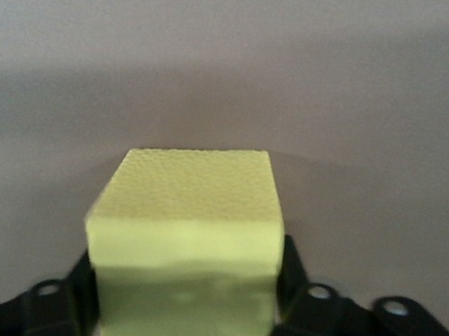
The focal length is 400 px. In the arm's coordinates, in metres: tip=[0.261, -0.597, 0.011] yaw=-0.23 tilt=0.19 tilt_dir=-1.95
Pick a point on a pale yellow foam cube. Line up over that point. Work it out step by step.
Pale yellow foam cube: pixel (187, 259)
Spot straight below the gripper: (194, 265)
Offset right in the picture ≈ 0.002 m
Offset up in the picture ≈ 0.028 m
Picture right, in the arm's axes = (cos(yaw), sin(yaw)) = (cos(-0.23), sin(-0.23)) = (0.974, -0.228)
Picture up, in the arm's axes = (-sin(yaw), cos(yaw)) = (0.228, 0.974)
Move = offset right · picture right + offset up · picture up = 0.002 · (0.974, -0.228) + 0.028 · (0.228, 0.974) = (0.008, 0.027) m
Target = tip + move = (0.261, -0.597) + (0.008, 0.027) = (0.269, -0.570) m
Length of the move = √(0.008² + 0.027²) = 0.028 m
Lined up before moving (within 0.02 m)? 0.028 ≥ 0.02, so no
